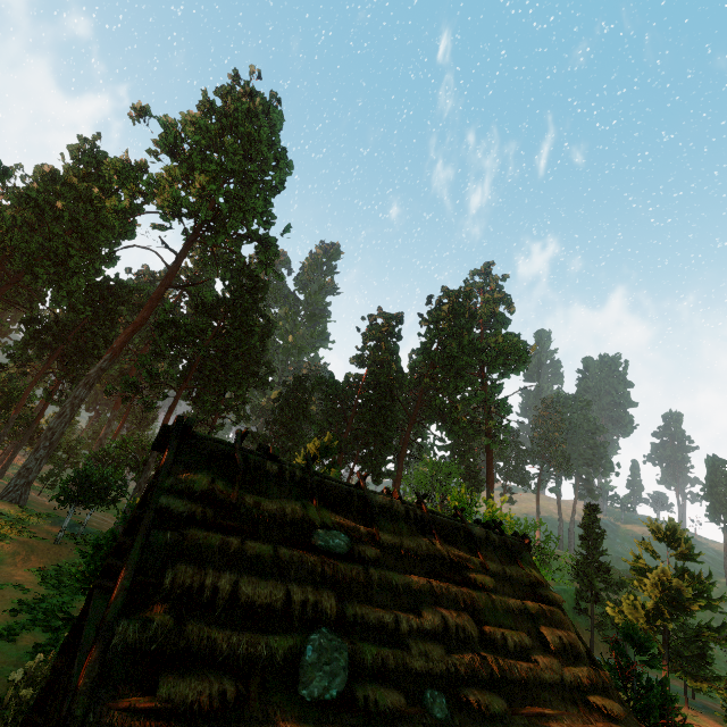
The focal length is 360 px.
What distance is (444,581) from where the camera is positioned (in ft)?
30.5

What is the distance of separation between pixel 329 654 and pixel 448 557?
489cm

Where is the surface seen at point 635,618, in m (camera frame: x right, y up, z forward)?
(19.41, -18.20, 25.94)

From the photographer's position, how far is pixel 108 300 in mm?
43250

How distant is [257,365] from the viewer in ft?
156

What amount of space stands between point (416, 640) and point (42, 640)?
54.4ft

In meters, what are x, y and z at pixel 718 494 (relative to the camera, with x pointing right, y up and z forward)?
(71.17, -26.30, 72.88)

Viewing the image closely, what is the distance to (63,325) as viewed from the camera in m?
41.6

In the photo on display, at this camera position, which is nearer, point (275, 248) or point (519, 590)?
point (519, 590)

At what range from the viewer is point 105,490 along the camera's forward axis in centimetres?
2800

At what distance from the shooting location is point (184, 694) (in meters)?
4.47

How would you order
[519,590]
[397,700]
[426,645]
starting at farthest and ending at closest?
[519,590] → [426,645] → [397,700]

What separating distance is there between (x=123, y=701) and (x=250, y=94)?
56181 millimetres

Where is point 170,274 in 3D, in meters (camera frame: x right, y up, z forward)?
(-21.09, 9.77, 39.81)

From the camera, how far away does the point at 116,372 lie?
5788 cm

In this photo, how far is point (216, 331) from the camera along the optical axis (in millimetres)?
40125

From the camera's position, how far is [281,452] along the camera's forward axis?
48094 mm

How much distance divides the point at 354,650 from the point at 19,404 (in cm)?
4569

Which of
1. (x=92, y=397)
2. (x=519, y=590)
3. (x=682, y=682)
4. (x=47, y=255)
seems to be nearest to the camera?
(x=519, y=590)

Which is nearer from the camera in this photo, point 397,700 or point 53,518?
point 397,700

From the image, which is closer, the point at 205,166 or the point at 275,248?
the point at 205,166

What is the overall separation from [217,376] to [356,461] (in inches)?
779

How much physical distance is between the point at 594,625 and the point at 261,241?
58531mm
